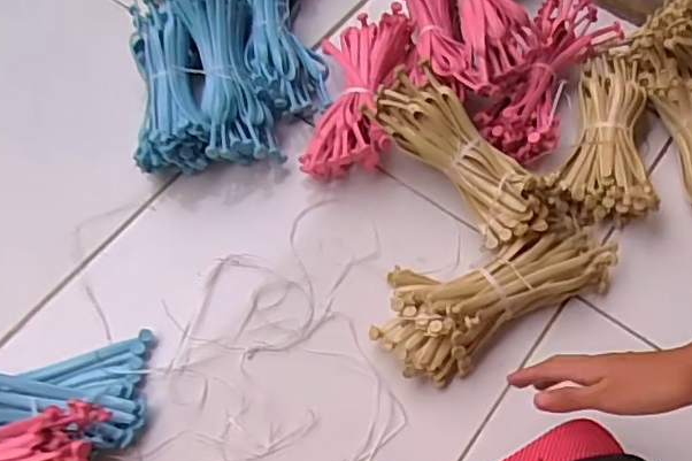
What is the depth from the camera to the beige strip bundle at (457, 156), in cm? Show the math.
Edges: (396, 70), (541, 232)
Physical size across the line of sight ≈ 21.2 cm
Size in pixels = √((541 − 396)² + (232 − 70)²) = 217 px
Focal length ≈ 660 px
Depth = focal length × physical size ÷ size in pixels = 660 × 21.2 ÷ 217 = 64.5 cm
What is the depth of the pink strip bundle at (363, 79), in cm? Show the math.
Edges: (364, 13), (331, 179)
Physical size across the line of sight ≈ 18.4 cm
Size in pixels = √((364 − 331)² + (179 − 13)²) = 169 px
Depth = focal length × physical size ÷ size in pixels = 660 × 18.4 ÷ 169 = 71.9 cm
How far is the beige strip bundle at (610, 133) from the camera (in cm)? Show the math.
Edges: (601, 49), (621, 221)
Physical size across the line of sight ≈ 19.0 cm
Size in pixels = √((621 − 601)² + (221 − 49)²) = 173 px
Depth = focal length × physical size ÷ size in pixels = 660 × 19.0 ÷ 173 = 72.5 cm
